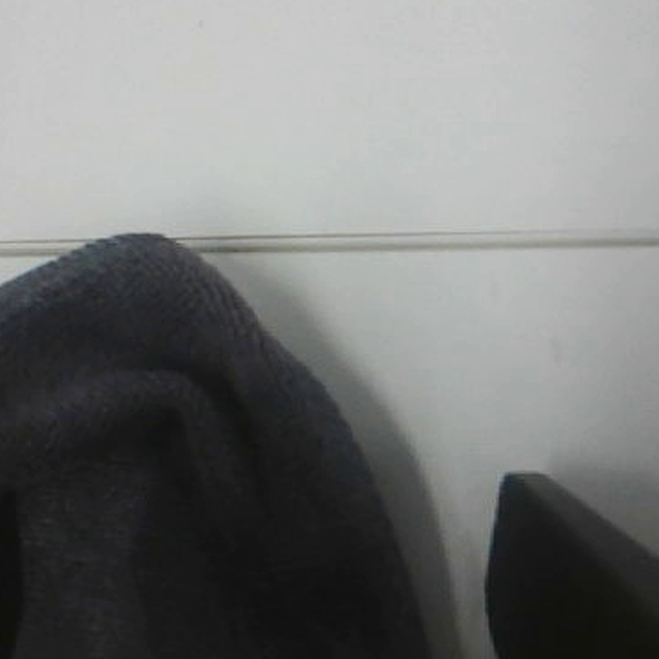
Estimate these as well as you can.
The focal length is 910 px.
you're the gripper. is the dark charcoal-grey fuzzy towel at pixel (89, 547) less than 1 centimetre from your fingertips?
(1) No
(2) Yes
1
